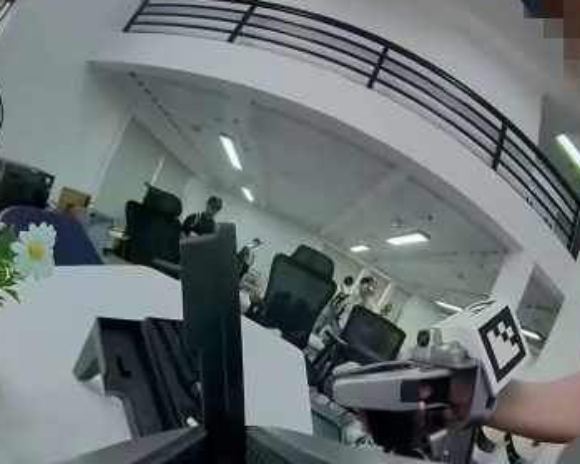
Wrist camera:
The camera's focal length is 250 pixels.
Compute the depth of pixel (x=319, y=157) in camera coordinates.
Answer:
Somewhere near 3.69 meters.
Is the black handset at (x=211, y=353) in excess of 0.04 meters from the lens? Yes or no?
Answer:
yes
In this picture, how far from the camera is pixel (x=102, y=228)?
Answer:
Approximately 3.05 meters.
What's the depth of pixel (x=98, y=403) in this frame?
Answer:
Approximately 0.16 meters.
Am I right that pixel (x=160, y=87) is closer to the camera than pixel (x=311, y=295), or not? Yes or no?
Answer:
no
